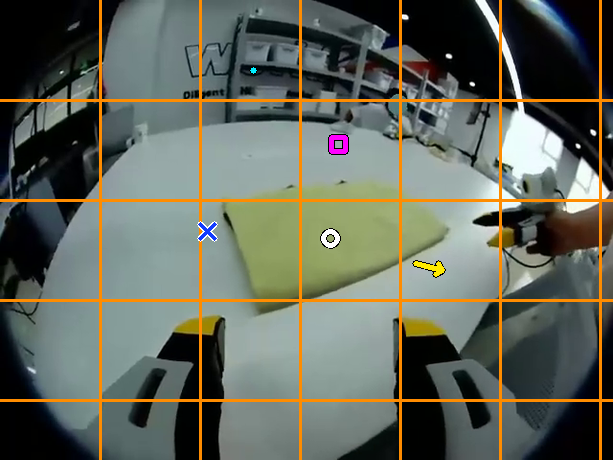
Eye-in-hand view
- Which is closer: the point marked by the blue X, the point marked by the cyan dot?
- The point marked by the blue X.
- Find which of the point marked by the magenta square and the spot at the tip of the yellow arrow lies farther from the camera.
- The point marked by the magenta square.
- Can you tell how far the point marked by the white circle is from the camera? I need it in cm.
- 28.5 cm.
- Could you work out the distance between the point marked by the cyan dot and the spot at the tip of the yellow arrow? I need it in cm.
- 286.7 cm.
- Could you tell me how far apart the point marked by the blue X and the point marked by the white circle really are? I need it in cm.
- 17.5 cm.
